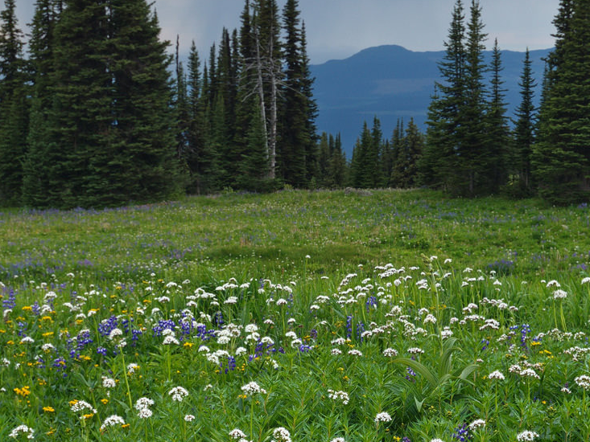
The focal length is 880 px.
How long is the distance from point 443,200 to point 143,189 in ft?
55.6

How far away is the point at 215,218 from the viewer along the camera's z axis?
124 feet

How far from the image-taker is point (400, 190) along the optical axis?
54.2 meters

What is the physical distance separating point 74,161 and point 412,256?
3164cm

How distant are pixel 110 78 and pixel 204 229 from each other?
22.7 m

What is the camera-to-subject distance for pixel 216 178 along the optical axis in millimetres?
68717

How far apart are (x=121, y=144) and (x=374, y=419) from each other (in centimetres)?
4554

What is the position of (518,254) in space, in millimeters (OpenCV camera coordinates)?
(6212, 900, 23722)

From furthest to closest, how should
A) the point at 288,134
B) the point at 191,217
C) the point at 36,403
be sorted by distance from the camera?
the point at 288,134 > the point at 191,217 > the point at 36,403

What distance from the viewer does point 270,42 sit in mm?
75511

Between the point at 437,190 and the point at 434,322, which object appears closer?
the point at 434,322

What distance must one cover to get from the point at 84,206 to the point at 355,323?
40378mm

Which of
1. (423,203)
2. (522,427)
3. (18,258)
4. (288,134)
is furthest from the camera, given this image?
(288,134)

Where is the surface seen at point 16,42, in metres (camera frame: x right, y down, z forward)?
(-21.67, -14.06, 77.82)

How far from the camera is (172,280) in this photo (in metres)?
16.4

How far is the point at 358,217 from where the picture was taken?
38.1 meters

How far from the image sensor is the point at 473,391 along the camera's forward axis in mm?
7727

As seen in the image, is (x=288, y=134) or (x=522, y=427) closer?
(x=522, y=427)

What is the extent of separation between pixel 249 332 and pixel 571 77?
36.6 meters

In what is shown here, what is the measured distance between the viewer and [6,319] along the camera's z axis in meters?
12.1

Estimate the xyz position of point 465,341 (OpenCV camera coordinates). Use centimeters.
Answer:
(189, 134, 948)

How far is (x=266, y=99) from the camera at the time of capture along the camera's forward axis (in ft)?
246

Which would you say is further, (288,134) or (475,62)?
(288,134)
